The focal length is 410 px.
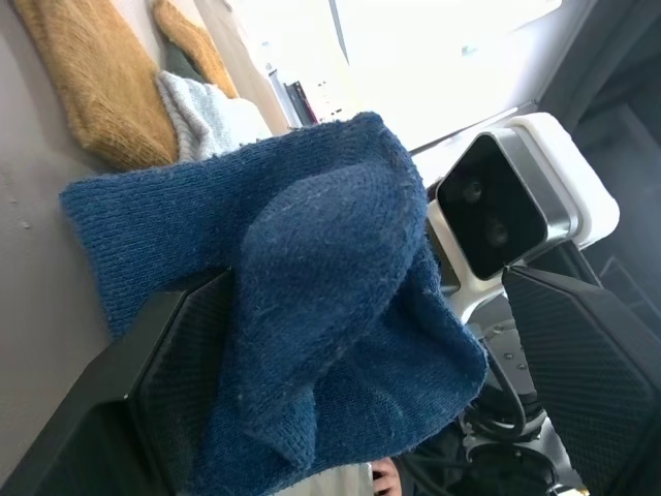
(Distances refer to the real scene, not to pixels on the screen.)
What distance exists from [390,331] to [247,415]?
0.04m

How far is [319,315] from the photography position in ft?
0.25

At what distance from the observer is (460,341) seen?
103 mm

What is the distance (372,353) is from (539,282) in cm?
4.3

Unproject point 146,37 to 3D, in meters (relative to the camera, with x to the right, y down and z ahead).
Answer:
(-0.093, -0.107, 0.203)

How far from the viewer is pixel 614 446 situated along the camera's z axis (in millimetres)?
63

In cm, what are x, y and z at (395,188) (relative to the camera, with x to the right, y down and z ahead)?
(1.3, -1.2, 8.1)

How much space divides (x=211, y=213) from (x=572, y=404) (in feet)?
0.28

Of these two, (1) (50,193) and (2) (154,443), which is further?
(1) (50,193)

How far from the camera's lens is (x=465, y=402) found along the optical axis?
106mm

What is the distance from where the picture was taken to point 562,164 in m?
0.12

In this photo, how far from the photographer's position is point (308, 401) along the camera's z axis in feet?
0.28

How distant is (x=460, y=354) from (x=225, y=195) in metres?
0.07

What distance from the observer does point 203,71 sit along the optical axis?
9.99 inches

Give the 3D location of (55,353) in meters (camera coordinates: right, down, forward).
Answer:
(-0.053, 0.020, 0.077)

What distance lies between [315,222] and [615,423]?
59mm

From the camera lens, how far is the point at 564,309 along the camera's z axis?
75 millimetres

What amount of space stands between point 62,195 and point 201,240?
31 millimetres

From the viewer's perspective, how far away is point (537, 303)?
0.282 ft

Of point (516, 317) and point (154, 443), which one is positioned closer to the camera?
point (154, 443)
